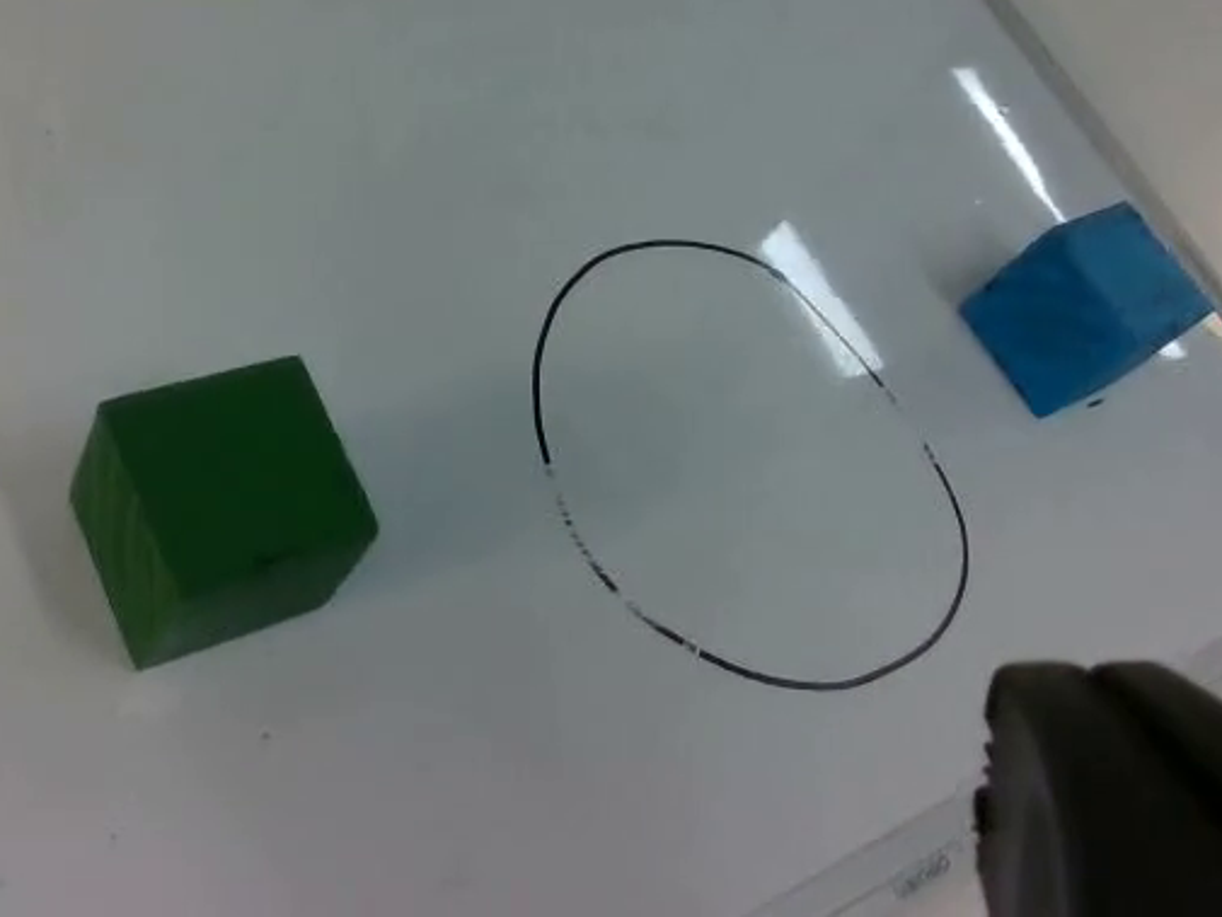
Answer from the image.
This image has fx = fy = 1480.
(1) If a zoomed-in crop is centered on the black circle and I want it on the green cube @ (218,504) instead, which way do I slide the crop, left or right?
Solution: Left
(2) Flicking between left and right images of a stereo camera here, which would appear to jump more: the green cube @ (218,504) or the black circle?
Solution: The green cube
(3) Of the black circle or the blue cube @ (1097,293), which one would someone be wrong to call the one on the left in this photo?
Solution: The blue cube
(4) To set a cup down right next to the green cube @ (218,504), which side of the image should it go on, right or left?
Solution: Left
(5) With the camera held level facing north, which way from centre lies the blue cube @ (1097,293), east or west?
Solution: East
